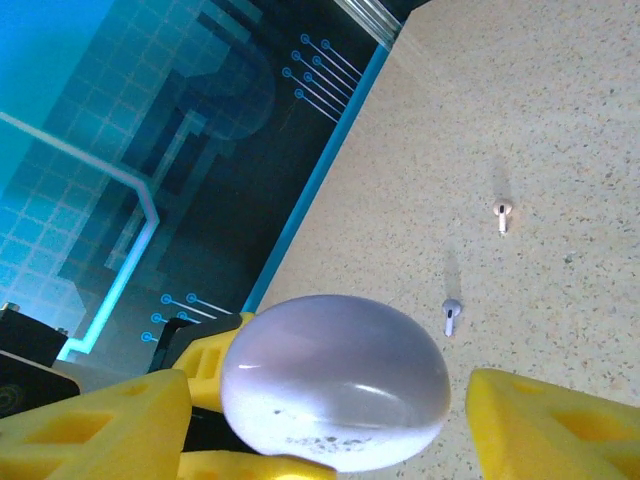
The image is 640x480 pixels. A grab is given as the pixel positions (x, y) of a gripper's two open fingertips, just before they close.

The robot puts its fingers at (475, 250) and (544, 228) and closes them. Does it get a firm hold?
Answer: No

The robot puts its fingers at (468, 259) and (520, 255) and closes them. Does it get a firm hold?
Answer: No

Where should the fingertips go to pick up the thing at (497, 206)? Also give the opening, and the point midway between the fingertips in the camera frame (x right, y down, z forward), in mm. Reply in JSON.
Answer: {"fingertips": [[484, 219], [521, 218]], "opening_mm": 37, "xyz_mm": [163, -23, 352]}

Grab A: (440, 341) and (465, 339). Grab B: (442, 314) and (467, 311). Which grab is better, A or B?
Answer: B

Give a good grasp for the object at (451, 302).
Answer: [[438, 320], [471, 315]]

